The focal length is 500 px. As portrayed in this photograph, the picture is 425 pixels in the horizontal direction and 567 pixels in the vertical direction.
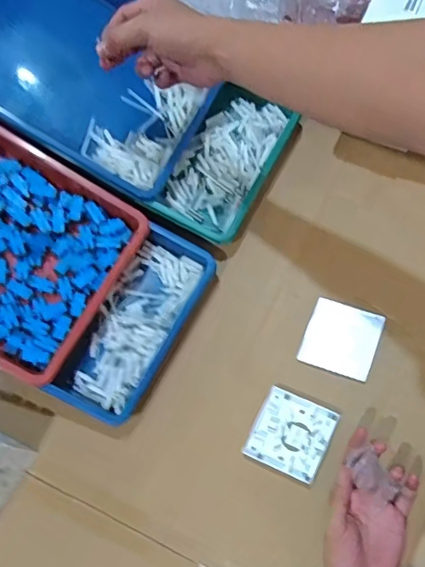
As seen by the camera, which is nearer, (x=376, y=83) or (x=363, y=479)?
(x=376, y=83)

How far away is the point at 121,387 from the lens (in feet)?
2.001

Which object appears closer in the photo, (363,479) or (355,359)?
(363,479)

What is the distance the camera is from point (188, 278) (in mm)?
652

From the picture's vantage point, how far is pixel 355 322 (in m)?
0.588

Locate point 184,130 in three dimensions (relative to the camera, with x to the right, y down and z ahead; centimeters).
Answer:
(-3.0, -19.8, 71.1)

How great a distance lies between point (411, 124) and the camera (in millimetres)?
398

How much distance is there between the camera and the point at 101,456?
0.604 meters

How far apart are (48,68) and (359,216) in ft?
1.441

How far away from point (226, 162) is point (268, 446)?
1.252ft

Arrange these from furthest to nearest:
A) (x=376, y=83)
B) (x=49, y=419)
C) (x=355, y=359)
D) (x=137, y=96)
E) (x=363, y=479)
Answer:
(x=137, y=96)
(x=49, y=419)
(x=355, y=359)
(x=363, y=479)
(x=376, y=83)

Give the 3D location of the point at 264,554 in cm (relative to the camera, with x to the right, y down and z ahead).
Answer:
(5.9, 30.9, 53.0)

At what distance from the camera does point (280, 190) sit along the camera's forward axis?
2.275ft

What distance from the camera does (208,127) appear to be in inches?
28.55

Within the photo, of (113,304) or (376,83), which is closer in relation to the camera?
(376,83)

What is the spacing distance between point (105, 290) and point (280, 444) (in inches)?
11.07

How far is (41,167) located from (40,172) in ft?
0.033

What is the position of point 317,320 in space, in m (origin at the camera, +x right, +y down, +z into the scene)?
(0.131, 0.046, 0.598)

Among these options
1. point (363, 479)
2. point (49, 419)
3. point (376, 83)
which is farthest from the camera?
point (49, 419)

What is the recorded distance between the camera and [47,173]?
0.658m

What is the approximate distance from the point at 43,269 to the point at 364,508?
46.4 centimetres

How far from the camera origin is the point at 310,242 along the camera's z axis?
65.8cm

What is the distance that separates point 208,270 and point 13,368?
0.251 metres
